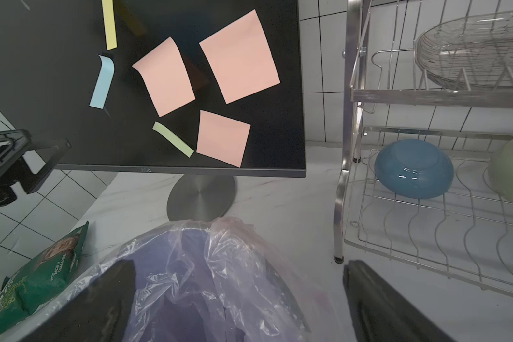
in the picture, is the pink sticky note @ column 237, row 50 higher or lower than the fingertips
higher
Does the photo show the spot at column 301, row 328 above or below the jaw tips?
below
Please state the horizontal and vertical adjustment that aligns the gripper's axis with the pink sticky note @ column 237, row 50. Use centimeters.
left by 0.7 cm; up by 6.7 cm
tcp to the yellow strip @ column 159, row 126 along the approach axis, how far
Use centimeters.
27.7 cm
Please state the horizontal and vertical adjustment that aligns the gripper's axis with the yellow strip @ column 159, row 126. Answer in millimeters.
left by 139 mm; down by 47 mm
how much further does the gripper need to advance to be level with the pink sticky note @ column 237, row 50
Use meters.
0.219 m
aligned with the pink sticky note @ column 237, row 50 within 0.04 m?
no
